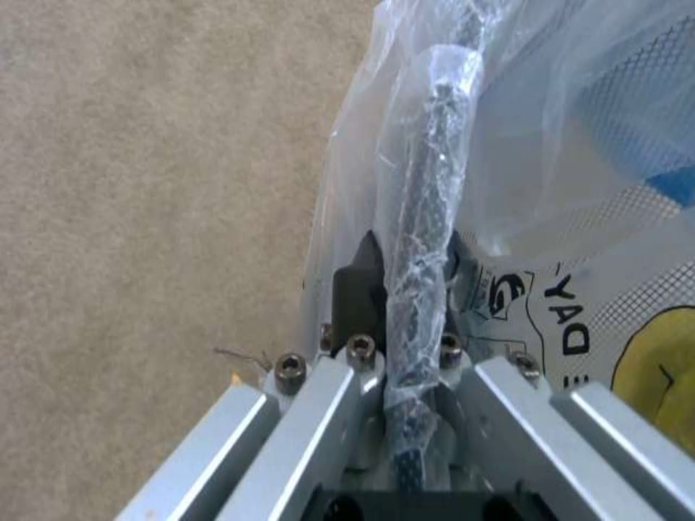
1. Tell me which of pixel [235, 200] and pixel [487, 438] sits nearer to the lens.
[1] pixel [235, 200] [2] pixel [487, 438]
2
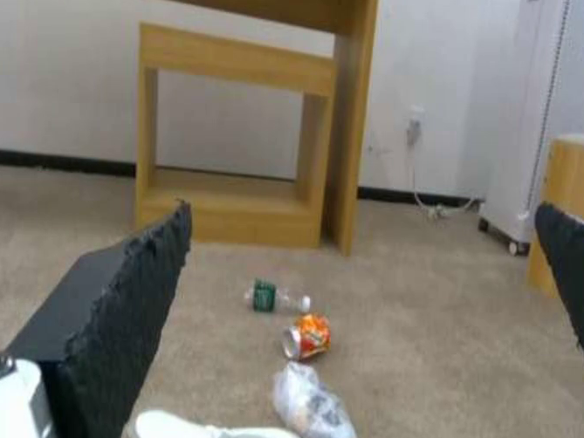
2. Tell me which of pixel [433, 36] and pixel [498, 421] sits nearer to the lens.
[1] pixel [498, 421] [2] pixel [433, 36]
1
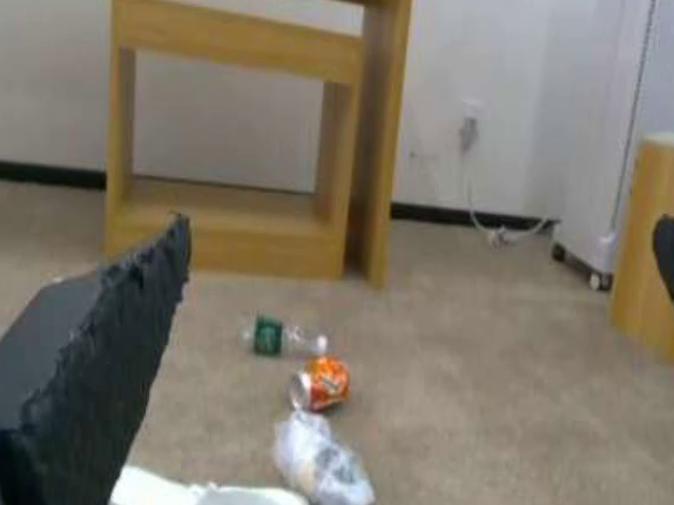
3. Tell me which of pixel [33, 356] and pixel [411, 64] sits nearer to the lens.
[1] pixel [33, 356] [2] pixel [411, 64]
1
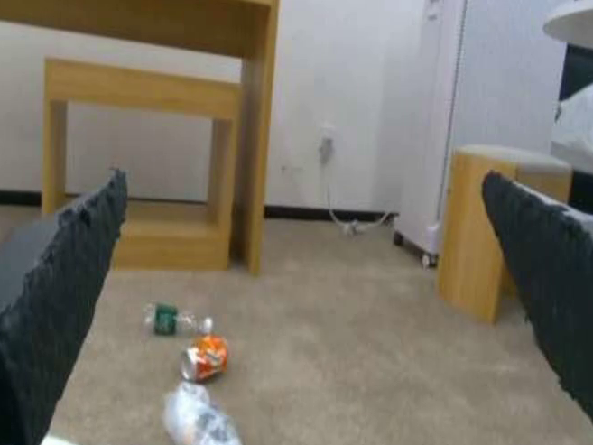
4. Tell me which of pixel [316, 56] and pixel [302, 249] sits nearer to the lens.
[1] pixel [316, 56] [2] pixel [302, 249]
2
